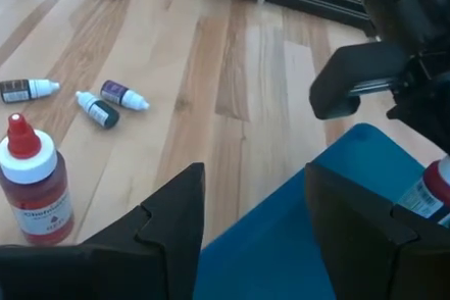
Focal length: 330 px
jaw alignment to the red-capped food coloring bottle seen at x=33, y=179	Left by 11 cm and down by 4 cm
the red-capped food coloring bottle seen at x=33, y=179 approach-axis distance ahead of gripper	6 cm
